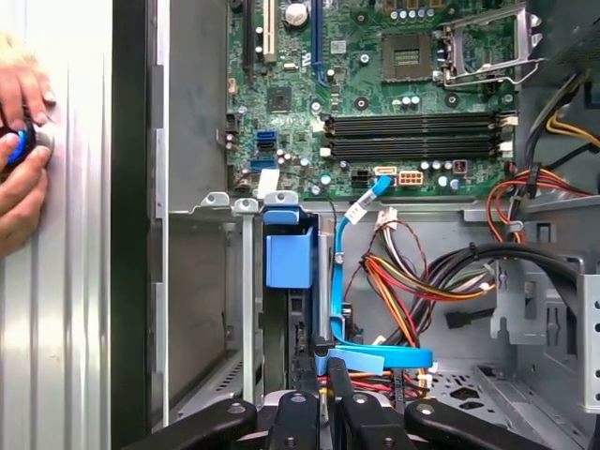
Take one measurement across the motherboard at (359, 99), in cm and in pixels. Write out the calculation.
Real size ≈ 24.3 cm
Endpoints: (228, 99), (516, 99)
Size in pixels = 516 - 228 = 288 px
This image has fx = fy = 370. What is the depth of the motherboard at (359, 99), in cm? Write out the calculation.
Depth = focal length × real size / size in pixels = 370 × 24.3 / 288 = 31.2 cm
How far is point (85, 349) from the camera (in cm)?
37.3
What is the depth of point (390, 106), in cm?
31.4
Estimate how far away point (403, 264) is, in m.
0.292
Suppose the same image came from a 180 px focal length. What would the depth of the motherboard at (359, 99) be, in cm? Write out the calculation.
Depth = focal length × real size / size in pixels = 180 × 24.3 / 288 = 15.2 cm
